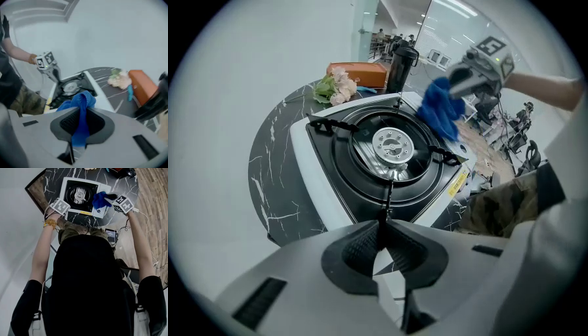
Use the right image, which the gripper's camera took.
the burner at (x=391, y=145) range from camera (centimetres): 15
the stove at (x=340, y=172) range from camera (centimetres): 12
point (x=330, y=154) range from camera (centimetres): 13
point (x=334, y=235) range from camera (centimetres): 7
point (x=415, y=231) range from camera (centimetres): 7
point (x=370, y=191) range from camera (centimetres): 13
